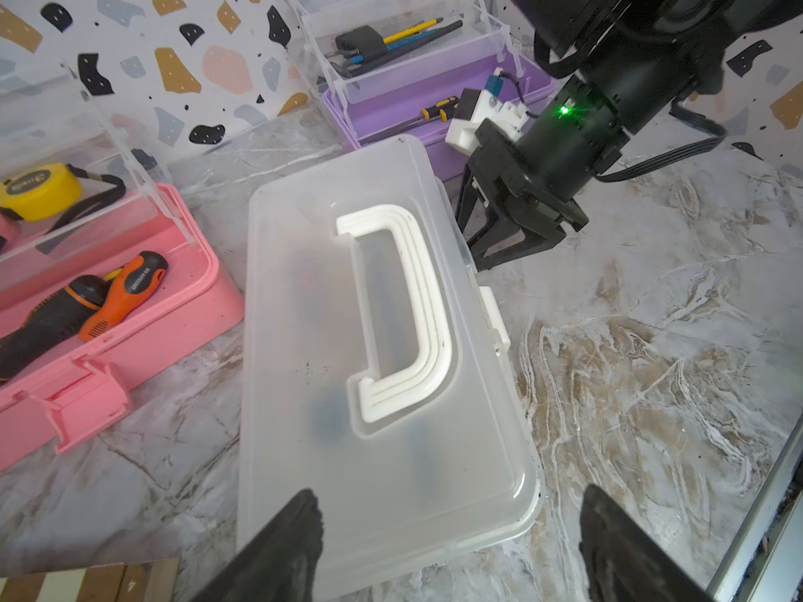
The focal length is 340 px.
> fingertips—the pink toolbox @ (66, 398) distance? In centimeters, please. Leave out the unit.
34.4
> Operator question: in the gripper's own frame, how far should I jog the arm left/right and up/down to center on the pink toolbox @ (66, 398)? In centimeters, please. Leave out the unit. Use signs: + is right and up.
[-30.0, -8.7]
